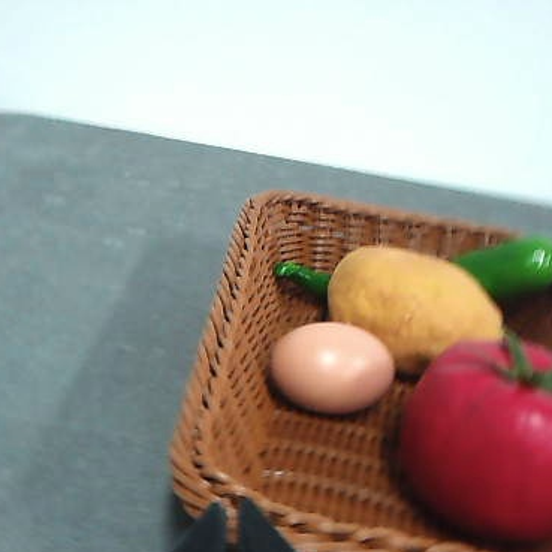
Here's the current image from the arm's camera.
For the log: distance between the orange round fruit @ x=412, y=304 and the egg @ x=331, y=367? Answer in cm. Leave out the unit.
6.0
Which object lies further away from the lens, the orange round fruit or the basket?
orange round fruit
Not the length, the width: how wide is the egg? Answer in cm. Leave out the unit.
6.1
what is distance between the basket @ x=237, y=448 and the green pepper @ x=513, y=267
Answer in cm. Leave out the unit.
21.1
